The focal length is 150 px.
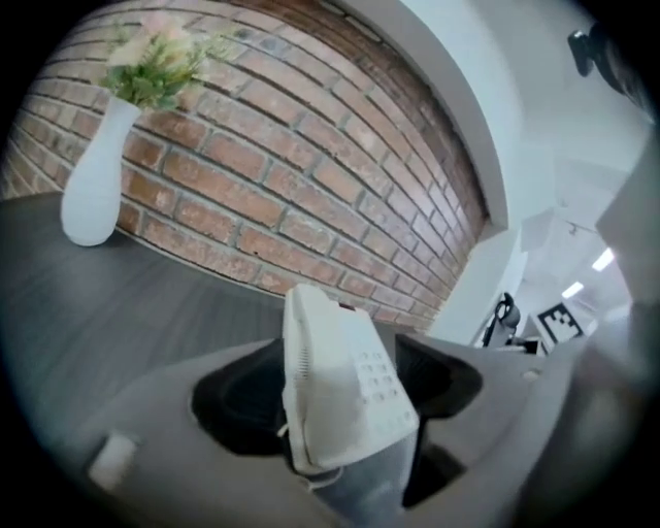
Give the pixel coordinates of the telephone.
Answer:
[347, 382]

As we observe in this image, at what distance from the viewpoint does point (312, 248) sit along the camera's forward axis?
1.060 ft

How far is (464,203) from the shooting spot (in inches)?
19.84

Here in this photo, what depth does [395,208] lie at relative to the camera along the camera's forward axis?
0.375 m

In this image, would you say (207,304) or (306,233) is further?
(306,233)

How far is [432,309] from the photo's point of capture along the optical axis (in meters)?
0.665

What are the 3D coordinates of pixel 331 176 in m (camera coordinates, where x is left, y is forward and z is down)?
(0.009, 0.287, -0.173)

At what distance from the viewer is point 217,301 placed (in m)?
0.203

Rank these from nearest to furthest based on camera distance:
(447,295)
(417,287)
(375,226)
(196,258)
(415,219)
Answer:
1. (196,258)
2. (375,226)
3. (415,219)
4. (417,287)
5. (447,295)

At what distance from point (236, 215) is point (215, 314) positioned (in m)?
0.169

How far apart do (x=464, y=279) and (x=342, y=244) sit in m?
0.742

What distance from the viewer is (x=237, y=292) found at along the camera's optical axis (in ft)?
0.841

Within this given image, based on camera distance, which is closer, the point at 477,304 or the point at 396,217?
the point at 396,217

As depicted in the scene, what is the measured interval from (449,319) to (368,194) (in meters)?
0.752

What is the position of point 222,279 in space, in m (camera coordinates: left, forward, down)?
(0.219, 0.259, 0.033)

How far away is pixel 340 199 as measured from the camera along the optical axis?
311 millimetres

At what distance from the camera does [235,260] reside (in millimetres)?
267

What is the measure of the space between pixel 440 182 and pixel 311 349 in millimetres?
570
